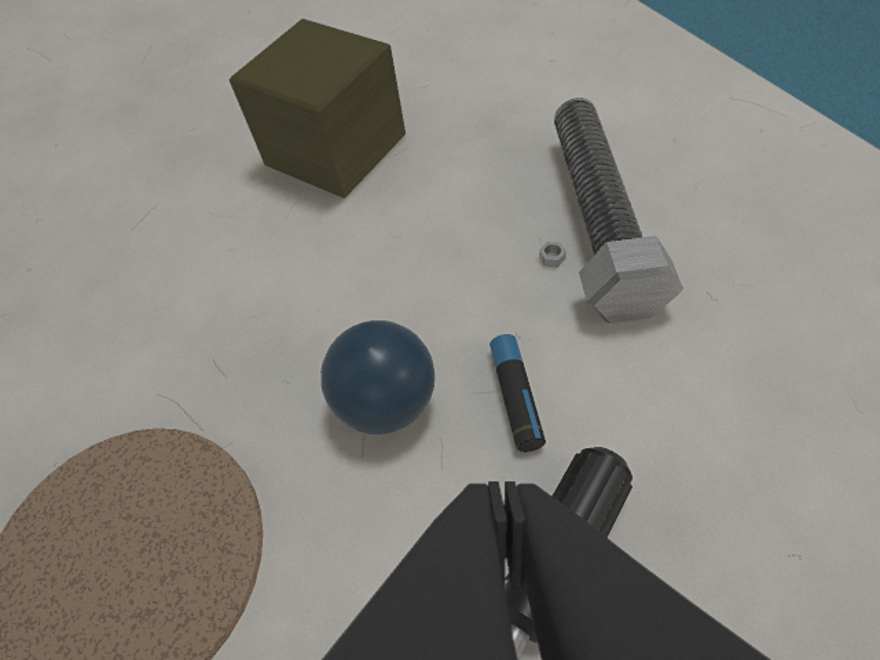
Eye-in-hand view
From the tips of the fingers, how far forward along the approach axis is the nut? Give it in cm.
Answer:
17.0 centimeters.
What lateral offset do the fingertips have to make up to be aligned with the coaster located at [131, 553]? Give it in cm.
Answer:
11.4 centimeters left.
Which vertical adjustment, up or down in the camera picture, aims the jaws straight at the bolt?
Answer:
Up.
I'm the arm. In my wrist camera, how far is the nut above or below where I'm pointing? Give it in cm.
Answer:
3.8 centimeters up.
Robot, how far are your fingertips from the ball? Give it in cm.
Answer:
9.9 centimeters.
